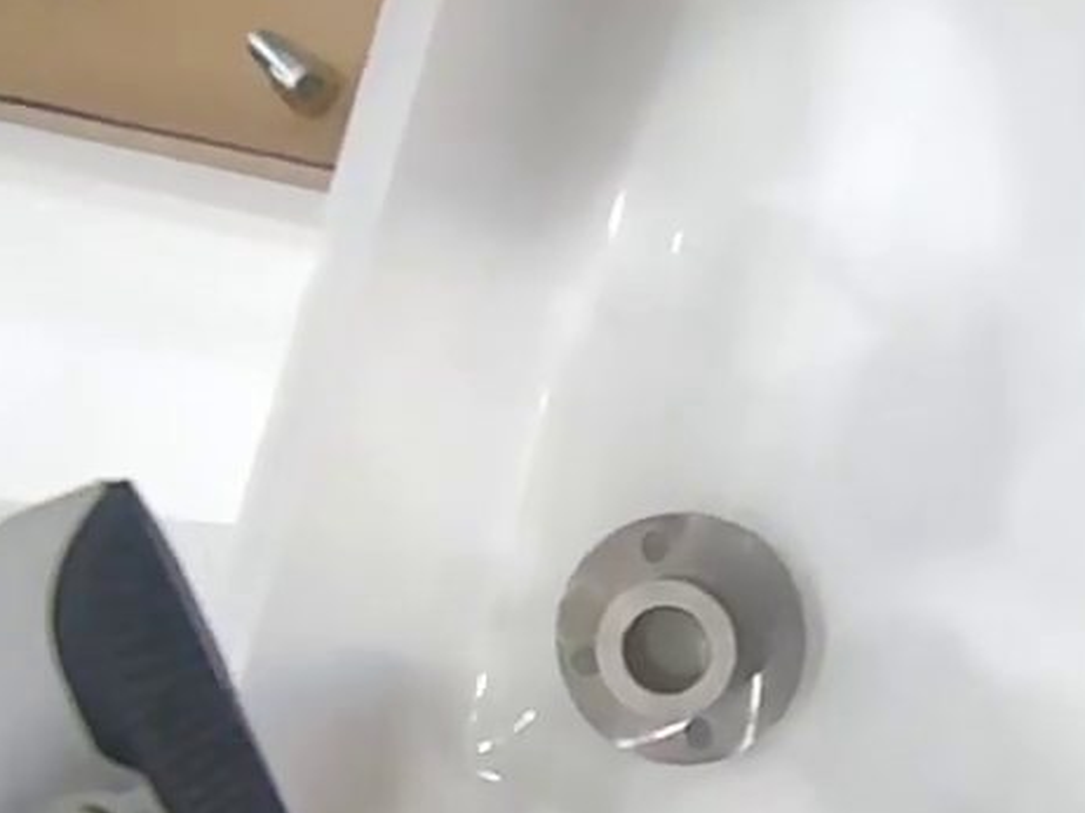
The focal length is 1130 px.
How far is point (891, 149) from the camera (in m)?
0.241
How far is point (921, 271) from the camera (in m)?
0.241
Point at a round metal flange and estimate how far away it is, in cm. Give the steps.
Pixel: (679, 626)
Edges: (570, 694), (795, 581)
Apparent size = sqrt((795 - 570)^2 + (694 - 581)^2) = 252 px
Real size: about 5.4 cm
Distance = focal length * real size / apparent size = 1130 * 5.4 / 252 = 24.2 cm
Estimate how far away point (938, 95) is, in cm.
23.8
